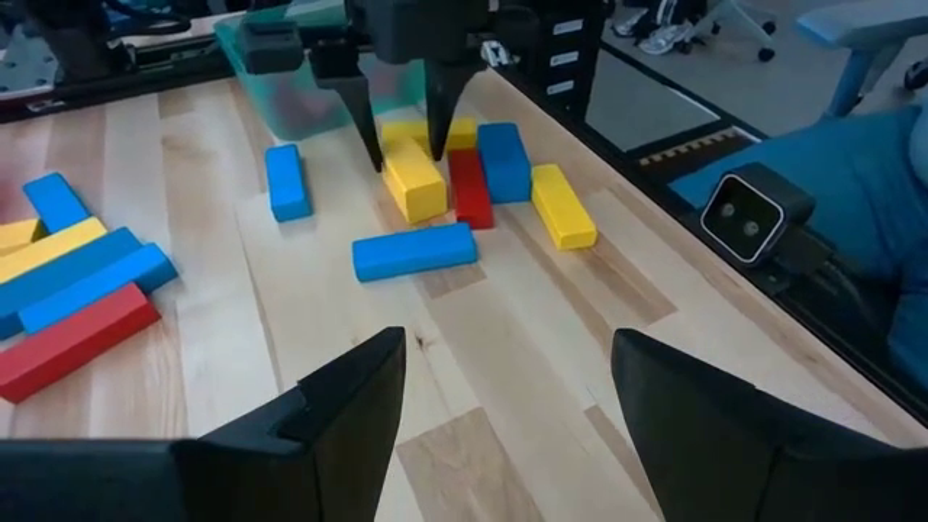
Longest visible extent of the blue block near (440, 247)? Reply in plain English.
0.075 m or so.
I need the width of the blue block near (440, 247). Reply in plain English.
It measures about 0.027 m.
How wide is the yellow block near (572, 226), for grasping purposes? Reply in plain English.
The yellow block near (572, 226): about 0.027 m.
